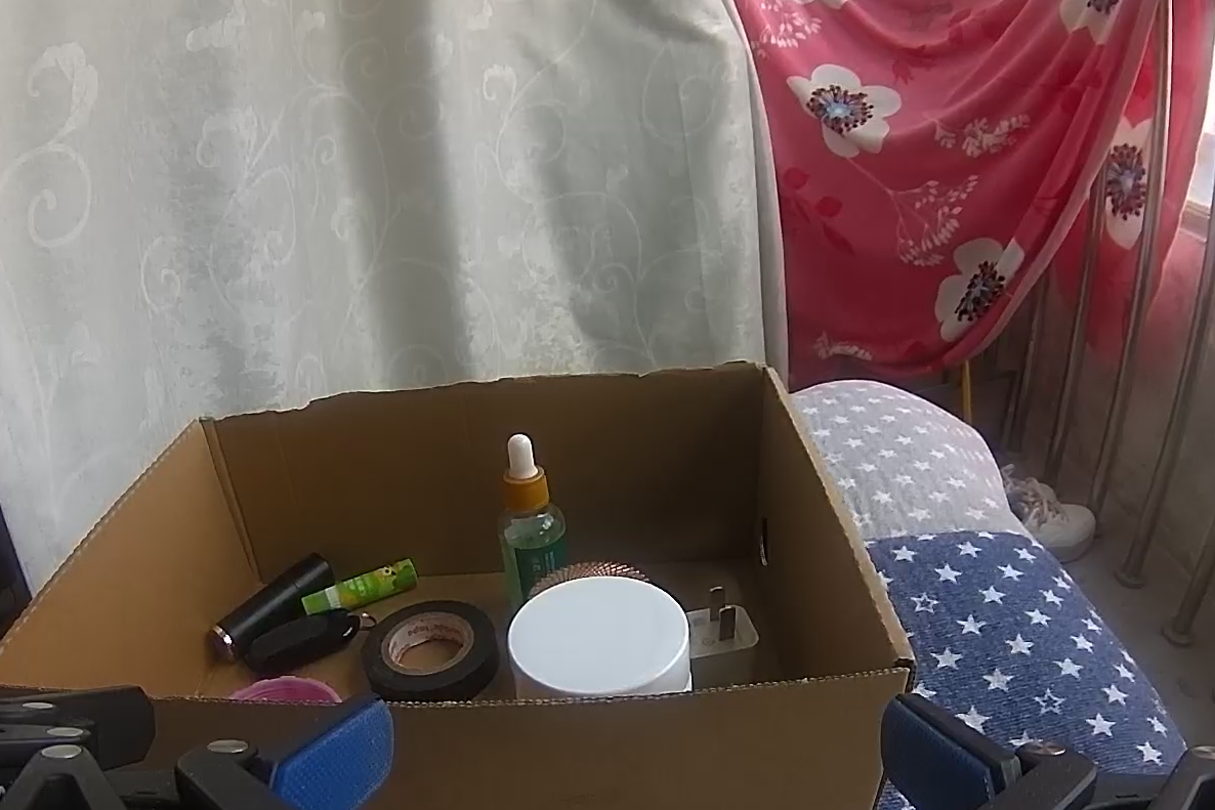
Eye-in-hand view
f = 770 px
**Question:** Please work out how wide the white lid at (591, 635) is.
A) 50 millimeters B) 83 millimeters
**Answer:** A

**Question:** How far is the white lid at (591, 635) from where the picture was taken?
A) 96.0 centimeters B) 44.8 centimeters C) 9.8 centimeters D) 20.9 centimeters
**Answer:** D

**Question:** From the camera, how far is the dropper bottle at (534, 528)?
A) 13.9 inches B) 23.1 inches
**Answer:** A

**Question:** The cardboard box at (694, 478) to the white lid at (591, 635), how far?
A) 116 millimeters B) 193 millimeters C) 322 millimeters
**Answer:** B

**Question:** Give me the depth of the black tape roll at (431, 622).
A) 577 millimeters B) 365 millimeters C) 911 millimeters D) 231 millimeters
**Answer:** B

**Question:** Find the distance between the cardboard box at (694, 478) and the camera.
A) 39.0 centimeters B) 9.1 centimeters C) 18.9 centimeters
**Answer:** A

